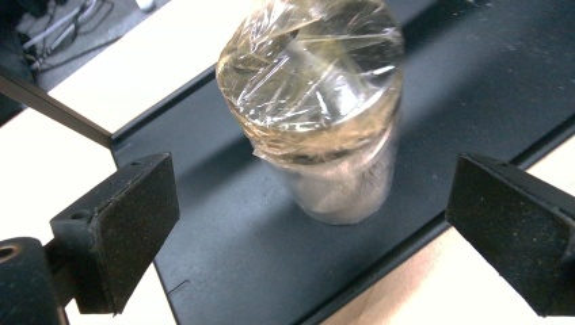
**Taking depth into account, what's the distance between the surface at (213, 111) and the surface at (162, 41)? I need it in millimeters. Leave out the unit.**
131

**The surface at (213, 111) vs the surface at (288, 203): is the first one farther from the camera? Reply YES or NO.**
YES

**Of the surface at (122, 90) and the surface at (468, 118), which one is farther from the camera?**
surface at (122, 90)

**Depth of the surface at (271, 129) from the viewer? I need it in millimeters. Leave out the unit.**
83

